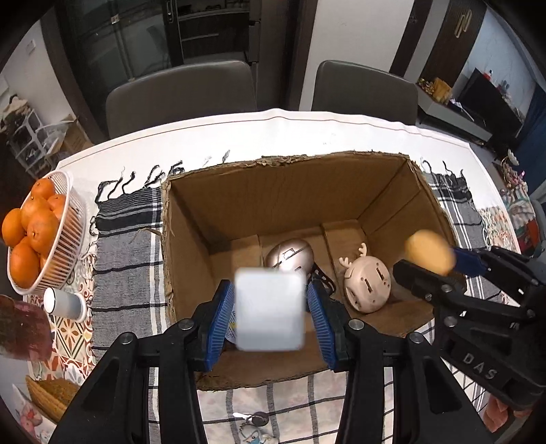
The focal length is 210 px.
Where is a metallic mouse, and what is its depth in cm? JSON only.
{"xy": [290, 256], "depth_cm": 24.5}
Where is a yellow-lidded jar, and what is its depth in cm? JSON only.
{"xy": [429, 251], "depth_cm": 11.0}
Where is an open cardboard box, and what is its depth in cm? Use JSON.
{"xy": [293, 184], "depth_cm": 18.5}
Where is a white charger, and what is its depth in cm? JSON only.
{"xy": [270, 309], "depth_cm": 10.9}
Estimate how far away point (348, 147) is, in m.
0.383
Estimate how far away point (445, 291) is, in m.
0.079
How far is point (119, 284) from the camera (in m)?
0.243
